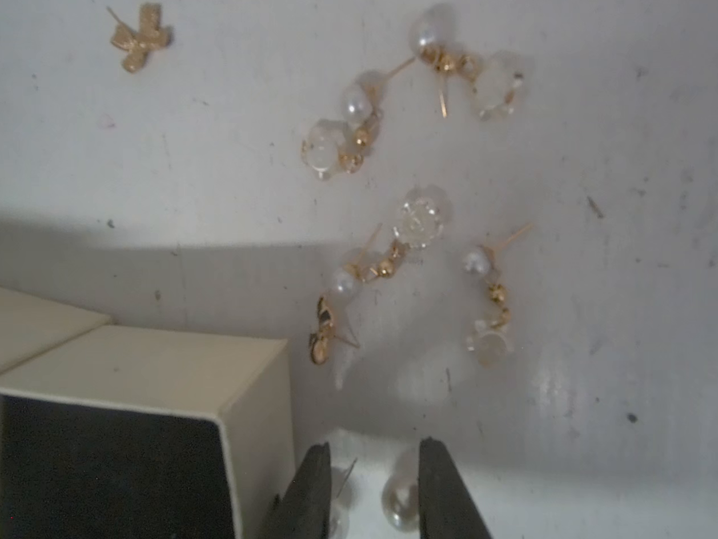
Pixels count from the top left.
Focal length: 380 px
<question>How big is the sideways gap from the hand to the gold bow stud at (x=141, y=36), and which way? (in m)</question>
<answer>0.055 m left, more or less.</answer>
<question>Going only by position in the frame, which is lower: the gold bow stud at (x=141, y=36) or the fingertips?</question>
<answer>The fingertips are lower in the frame.</answer>
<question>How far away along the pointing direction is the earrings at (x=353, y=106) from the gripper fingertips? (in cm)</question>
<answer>3.2 cm in the pointing direction.</answer>
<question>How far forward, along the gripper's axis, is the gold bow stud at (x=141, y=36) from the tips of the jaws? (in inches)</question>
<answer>Approximately 1.8 in.</answer>
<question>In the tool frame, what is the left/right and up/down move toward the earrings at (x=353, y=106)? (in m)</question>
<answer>Go 0.001 m left and 0.073 m up.</answer>
